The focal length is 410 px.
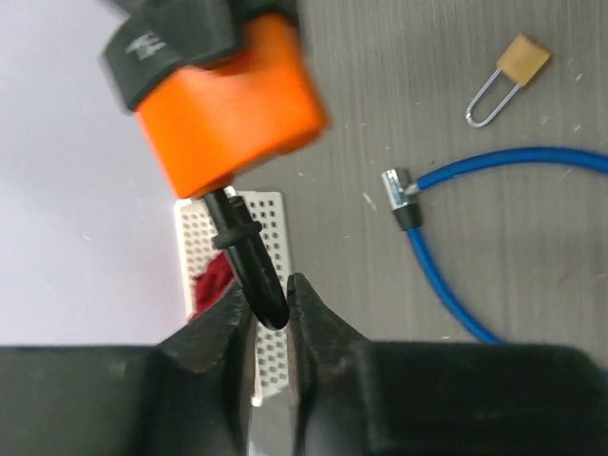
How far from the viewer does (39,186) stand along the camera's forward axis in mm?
574

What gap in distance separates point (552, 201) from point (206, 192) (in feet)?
0.99

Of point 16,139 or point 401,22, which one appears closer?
point 401,22

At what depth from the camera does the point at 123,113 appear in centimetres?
64.4

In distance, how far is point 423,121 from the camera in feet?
1.30

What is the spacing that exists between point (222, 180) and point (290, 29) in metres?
0.04

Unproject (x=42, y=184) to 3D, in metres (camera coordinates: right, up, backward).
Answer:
(-0.386, 0.064, -0.576)

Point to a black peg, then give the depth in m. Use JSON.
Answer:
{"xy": [248, 251], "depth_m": 0.104}

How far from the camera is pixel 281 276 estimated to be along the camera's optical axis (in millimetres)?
571

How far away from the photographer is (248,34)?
8.3cm

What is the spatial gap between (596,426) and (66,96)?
711mm

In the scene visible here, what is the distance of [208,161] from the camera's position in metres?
0.09

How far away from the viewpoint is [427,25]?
0.38 metres

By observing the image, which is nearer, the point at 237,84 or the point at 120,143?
the point at 237,84

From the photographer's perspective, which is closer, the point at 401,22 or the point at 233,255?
the point at 233,255

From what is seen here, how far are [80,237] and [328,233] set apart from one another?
38.5 centimetres

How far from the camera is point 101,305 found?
2.055ft

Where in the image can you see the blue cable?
(529, 155)

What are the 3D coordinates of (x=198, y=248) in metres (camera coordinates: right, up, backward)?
(-0.186, -0.036, -0.706)

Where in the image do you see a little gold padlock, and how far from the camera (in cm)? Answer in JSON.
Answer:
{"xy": [521, 59], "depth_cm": 31.4}
